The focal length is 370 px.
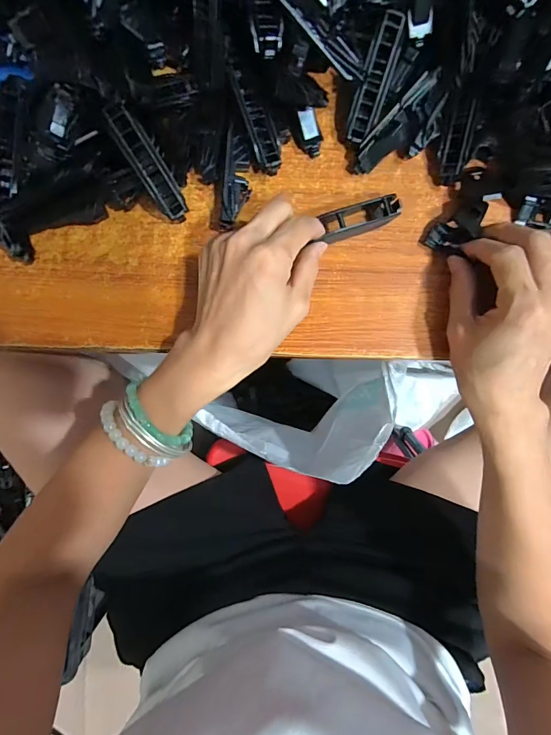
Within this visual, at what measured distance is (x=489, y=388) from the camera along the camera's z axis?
239 millimetres

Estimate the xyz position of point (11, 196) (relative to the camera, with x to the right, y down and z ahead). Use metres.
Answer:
(-0.179, -0.116, 0.252)

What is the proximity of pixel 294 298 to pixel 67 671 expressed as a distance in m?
0.682

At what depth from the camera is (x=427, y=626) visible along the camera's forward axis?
36.4cm

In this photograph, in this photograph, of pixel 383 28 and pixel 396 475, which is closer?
pixel 383 28

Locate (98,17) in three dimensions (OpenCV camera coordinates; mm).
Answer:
(-98, -195, 208)

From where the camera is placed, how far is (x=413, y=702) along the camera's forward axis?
24.4 centimetres

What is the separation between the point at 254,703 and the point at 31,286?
0.299 m

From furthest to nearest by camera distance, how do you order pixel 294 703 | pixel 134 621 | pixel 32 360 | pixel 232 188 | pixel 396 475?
pixel 396 475 > pixel 134 621 > pixel 32 360 > pixel 232 188 > pixel 294 703

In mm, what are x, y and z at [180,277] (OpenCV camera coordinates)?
(-71, -67, 276)

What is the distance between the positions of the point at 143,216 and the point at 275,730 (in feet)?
1.031

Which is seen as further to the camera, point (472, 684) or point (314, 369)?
point (314, 369)

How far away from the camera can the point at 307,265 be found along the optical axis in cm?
24.6

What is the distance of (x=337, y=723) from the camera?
6.77 inches

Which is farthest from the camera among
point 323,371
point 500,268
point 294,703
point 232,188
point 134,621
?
point 323,371

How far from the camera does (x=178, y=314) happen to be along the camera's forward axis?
0.906ft

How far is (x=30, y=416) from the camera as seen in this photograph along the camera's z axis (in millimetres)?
309

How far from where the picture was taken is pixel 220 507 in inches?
17.23

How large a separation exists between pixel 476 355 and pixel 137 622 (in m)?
0.403

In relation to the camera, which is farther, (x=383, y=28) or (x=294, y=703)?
(x=383, y=28)

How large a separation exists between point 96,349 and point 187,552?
255 mm

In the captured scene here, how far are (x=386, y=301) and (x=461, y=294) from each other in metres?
0.049

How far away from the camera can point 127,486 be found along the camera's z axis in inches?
10.11
